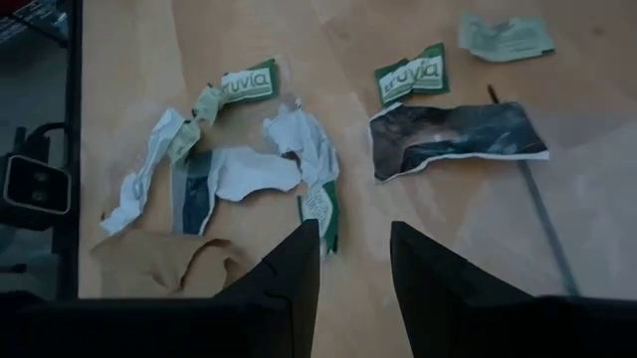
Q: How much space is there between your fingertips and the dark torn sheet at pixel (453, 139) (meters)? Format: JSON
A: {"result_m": 0.119}
